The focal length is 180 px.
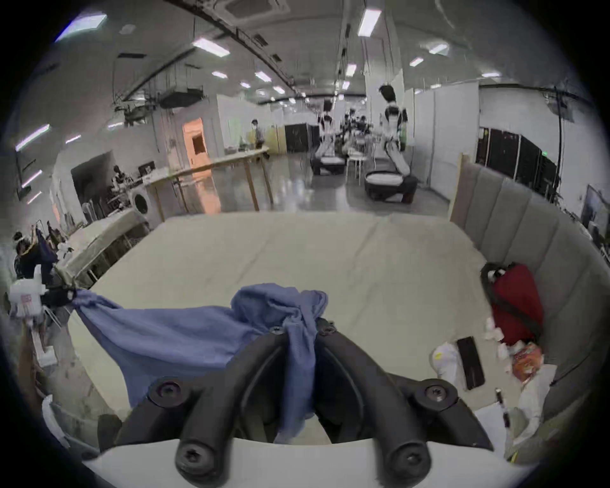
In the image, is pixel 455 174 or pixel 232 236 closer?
pixel 232 236

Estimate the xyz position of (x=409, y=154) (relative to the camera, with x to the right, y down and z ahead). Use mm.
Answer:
(2202, -1895, 3122)

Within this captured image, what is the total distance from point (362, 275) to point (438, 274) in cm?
27.6

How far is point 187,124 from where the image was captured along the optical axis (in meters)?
5.114

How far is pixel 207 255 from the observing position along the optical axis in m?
0.702

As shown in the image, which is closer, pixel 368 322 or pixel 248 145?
pixel 368 322

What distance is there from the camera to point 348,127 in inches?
120.17

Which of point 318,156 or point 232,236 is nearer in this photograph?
point 232,236

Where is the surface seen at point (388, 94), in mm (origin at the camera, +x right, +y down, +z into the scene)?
(1000, -1795, 1517)

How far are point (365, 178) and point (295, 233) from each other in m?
1.854

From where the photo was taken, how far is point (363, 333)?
383mm

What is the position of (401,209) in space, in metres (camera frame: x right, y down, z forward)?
(1.160, -0.414, 1.958)

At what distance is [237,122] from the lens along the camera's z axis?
19.622ft

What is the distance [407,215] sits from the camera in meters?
0.863

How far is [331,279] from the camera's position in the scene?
0.545 metres

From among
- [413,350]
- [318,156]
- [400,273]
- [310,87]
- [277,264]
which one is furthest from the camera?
[310,87]

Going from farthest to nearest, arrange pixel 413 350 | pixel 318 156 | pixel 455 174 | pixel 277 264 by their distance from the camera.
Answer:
pixel 318 156
pixel 455 174
pixel 277 264
pixel 413 350

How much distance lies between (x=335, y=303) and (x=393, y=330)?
0.558 feet

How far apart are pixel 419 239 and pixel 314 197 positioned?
2016 millimetres

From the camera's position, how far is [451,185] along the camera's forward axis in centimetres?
195.3

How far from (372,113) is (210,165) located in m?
4.823

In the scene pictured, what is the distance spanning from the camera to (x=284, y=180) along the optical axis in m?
3.595

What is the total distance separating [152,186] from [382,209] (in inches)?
121.79
